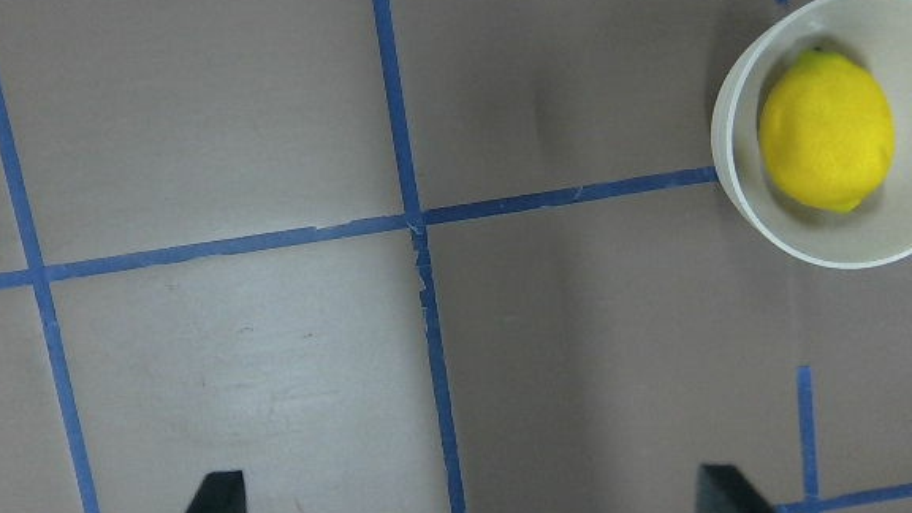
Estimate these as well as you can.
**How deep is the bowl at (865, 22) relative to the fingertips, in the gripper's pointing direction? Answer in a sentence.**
Counting only the direction the gripper points, the bowl at (865, 22) is ahead of the jaw tips by 27.5 cm.

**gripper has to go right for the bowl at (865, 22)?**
Yep

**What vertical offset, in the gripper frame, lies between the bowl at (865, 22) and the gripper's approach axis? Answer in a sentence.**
The gripper's vertical error to the bowl at (865, 22), expressed in its own frame, is 13.9 cm up.

